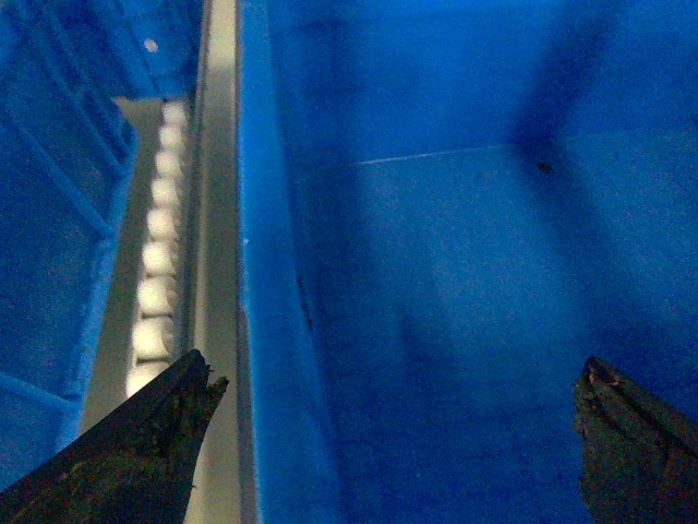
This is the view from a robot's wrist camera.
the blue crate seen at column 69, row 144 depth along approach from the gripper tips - 264 millimeters
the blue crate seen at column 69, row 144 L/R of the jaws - left
